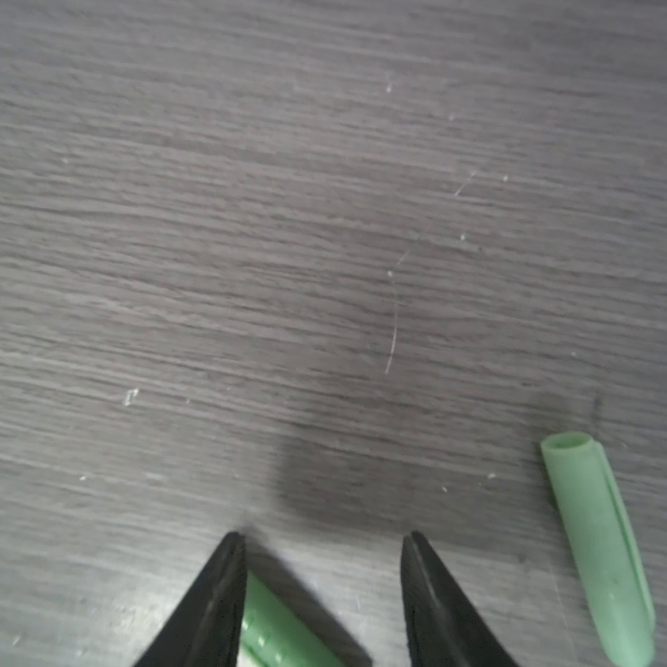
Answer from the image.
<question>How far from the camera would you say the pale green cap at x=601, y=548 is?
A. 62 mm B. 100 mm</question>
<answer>B</answer>
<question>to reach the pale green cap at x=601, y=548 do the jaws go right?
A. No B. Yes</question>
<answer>B</answer>
